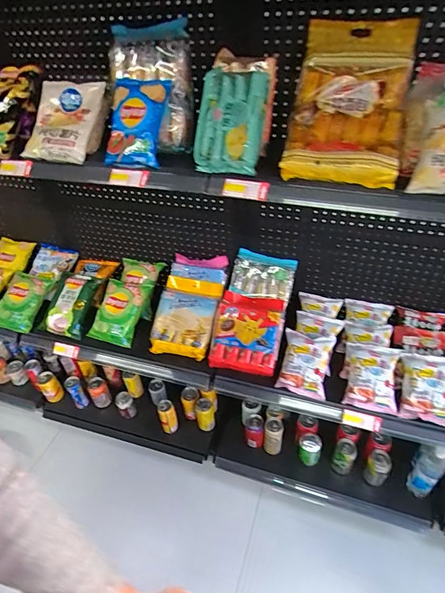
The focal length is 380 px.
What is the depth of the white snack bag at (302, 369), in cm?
107.1
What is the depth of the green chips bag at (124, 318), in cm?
126.9
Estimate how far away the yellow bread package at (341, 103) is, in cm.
78.5
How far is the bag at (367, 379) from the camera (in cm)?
103.1
